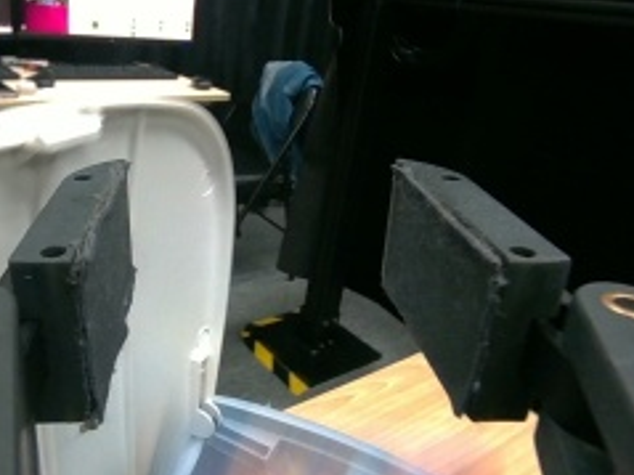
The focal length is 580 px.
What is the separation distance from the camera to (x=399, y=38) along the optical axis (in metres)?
1.50

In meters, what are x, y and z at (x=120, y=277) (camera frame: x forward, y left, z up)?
(0.094, 0.033, -0.007)

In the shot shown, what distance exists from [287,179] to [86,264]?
2049mm

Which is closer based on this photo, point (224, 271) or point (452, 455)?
point (224, 271)

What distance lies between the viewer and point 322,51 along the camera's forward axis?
274.8 cm

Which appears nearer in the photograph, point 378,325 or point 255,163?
point 378,325

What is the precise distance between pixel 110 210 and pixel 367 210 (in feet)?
5.43

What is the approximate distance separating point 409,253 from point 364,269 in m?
1.70

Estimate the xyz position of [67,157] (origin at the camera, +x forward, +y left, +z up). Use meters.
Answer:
(0.110, 0.050, 0.016)

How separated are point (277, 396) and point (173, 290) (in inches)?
60.55

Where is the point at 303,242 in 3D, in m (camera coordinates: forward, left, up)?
(1.798, 0.047, -0.016)

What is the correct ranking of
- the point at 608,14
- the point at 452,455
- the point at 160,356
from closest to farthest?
the point at 160,356, the point at 452,455, the point at 608,14

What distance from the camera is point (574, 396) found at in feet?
0.25

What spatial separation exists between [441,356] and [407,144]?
5.131 feet

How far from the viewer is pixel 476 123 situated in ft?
4.83

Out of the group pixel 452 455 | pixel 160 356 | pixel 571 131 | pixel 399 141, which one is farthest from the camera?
pixel 399 141

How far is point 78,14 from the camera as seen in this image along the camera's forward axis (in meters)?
1.76

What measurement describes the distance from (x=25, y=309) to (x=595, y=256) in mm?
1366

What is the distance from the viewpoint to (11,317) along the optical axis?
0.07 meters

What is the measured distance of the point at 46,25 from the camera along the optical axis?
169.7cm

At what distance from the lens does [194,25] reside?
207.4 cm

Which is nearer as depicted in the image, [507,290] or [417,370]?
[507,290]

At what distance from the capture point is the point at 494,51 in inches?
55.25
